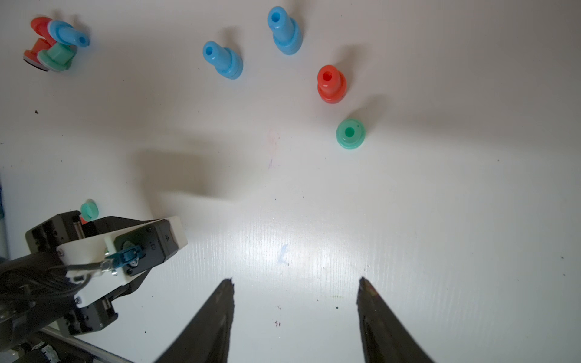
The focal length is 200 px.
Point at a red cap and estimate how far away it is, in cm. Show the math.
Location: (331, 81)
Edge pixels: (332, 65), (332, 103)
Apparent size = 103 - 65 = 38 px
True size ≈ 3.3 cm
Distance from the camera = focal length * true size / apparent size = 200 * 3.3 / 38 = 17.4 cm
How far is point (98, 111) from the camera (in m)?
0.28
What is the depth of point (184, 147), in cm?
25.2
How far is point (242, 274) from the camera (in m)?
0.25
